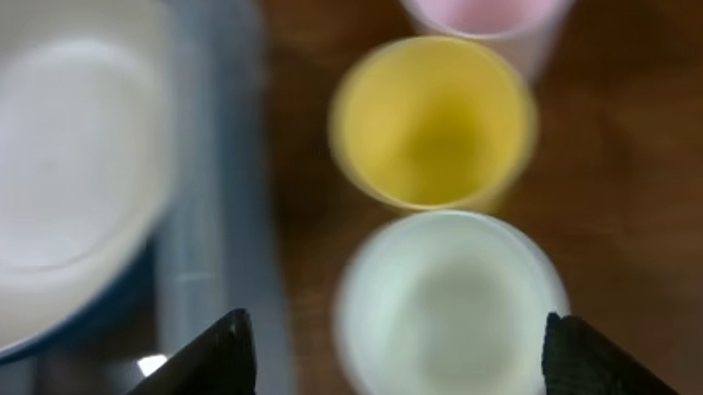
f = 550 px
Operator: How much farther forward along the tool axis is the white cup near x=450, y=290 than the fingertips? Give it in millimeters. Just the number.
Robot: 137
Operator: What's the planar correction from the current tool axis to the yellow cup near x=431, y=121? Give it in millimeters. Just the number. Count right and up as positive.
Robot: 8, -43
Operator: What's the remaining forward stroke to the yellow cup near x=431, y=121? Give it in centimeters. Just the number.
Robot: 19.4
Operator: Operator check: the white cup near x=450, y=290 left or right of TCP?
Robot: right
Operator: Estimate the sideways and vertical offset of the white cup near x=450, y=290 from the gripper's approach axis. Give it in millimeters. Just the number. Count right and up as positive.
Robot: 17, -106
